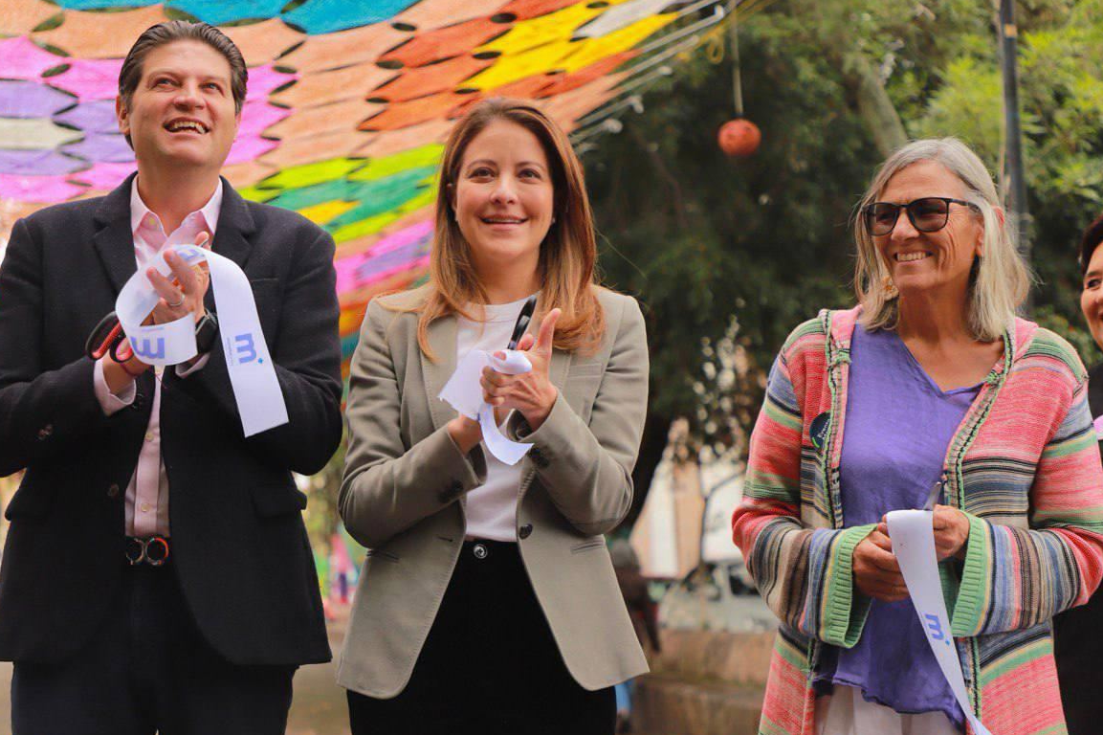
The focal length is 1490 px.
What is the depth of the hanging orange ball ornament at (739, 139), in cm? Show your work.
Endpoints: (716, 137), (761, 137)
Real size ≈ 31.8 cm
Apparent size = 761 - 716 = 45 px
Depth = focal length * real size / apparent size = 1490 * 31.8 / 45 = 1052.9 cm
